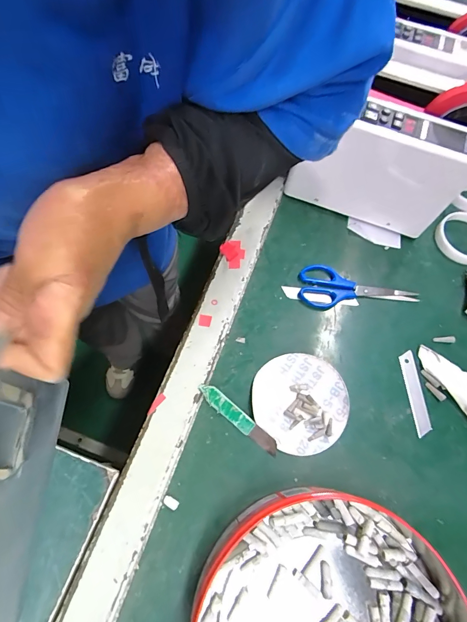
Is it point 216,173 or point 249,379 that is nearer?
point 216,173

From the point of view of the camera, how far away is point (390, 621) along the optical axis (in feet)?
1.106

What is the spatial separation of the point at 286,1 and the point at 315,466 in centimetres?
40.9

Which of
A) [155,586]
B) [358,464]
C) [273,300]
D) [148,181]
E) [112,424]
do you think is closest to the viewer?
[148,181]

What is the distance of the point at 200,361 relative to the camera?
430 millimetres

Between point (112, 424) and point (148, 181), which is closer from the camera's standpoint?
point (148, 181)

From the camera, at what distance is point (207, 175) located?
227 mm

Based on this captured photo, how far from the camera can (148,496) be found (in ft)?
1.200

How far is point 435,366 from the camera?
451 millimetres

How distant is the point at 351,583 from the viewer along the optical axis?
0.351 meters

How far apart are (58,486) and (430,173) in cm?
58.3

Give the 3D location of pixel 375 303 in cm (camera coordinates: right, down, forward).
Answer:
(20.0, -1.1, 49.4)

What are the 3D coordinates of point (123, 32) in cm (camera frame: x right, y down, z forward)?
(-5.8, -14.8, 18.5)

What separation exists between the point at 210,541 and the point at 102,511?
0.117 metres

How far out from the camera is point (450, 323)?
0.478 meters

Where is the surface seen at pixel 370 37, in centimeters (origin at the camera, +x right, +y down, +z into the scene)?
(8.2, -16.3, 21.0)

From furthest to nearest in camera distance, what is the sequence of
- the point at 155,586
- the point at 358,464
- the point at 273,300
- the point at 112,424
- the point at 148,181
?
the point at 112,424 > the point at 273,300 > the point at 358,464 > the point at 155,586 > the point at 148,181

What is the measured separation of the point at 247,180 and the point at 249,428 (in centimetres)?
27.6

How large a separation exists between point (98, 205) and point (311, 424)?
33.5 cm

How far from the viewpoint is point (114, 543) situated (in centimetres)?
34.8

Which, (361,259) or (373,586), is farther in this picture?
(361,259)

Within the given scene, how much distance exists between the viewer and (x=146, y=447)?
0.385 metres

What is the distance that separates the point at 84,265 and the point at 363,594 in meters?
0.405
